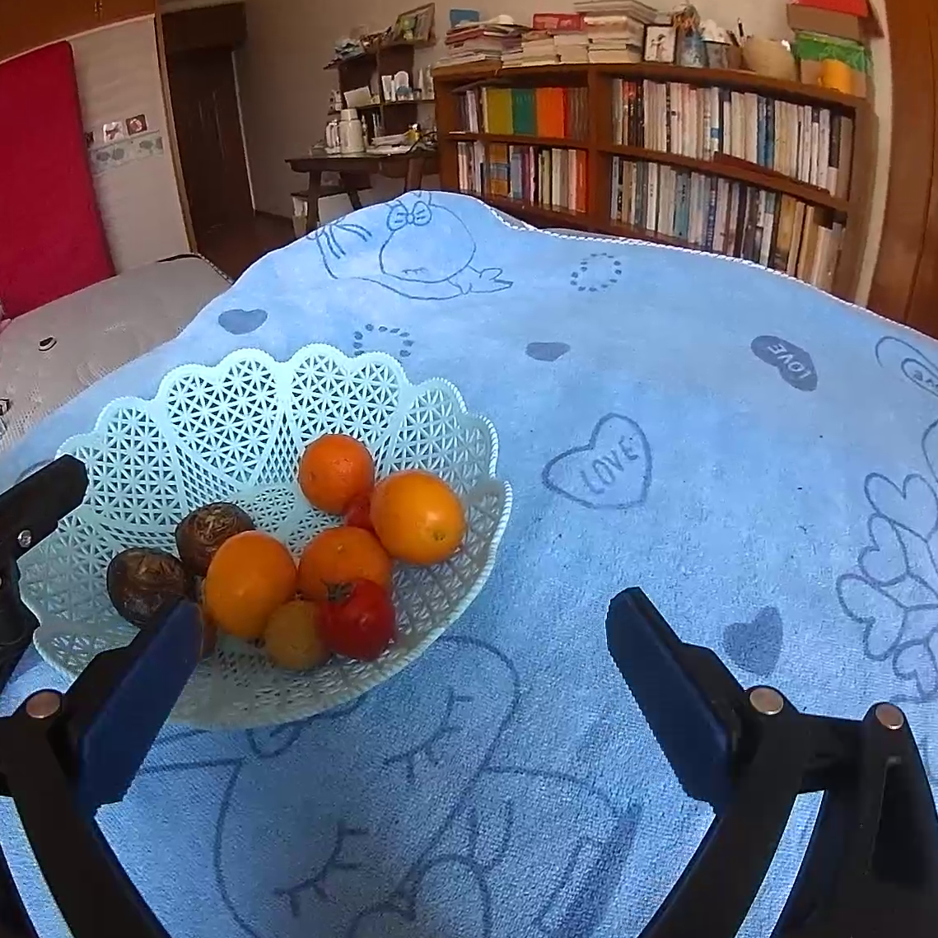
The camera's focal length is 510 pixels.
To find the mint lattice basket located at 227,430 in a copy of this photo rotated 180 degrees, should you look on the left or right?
right
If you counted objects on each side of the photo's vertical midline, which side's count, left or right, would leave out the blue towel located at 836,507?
left
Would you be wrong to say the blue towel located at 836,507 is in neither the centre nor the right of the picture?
yes
